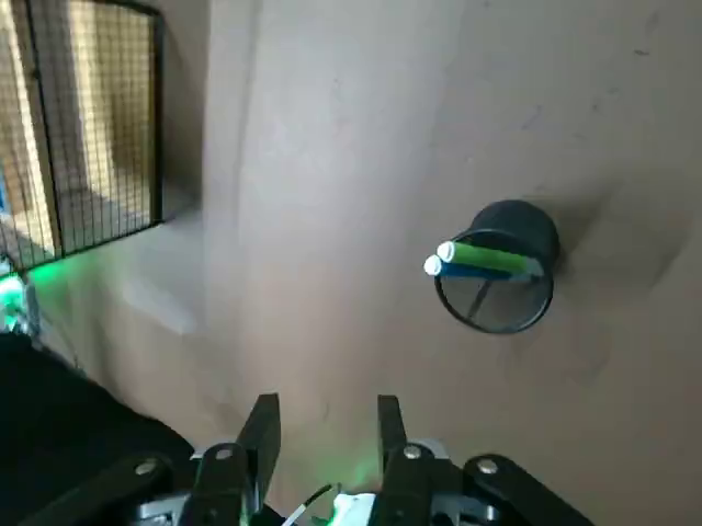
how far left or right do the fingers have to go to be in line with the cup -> I'd say 148 mm to the right.
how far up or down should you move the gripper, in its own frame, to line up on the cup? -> Shift 60 mm up to line up.
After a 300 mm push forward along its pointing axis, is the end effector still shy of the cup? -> no
